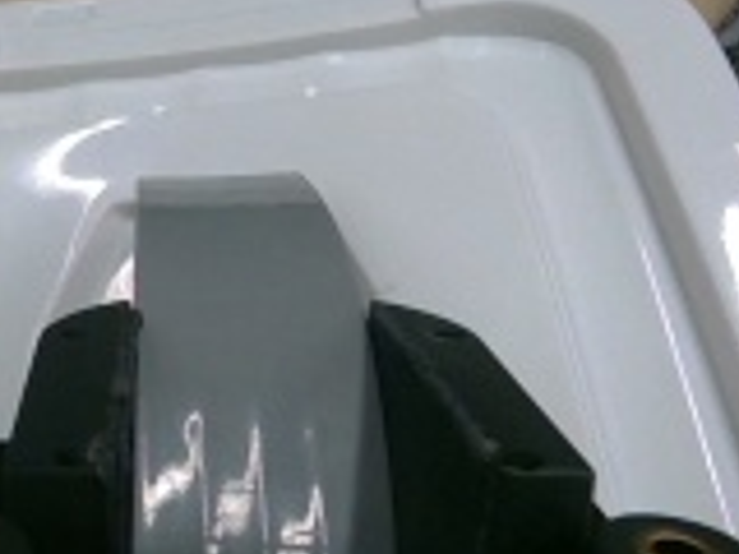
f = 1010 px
Answer this for the image: the spot at column 2, row 108 closer to the camera than the grey handle at column 247, row 459? Write 1 for yes and 0 for no.
0
So how far away from us is the spot at column 325, row 270 in this picture?
about 12.1 centimeters
Distance of the spot at column 94, row 330 from camera < 22 centimeters? Write 1 for yes and 0 for no.
1
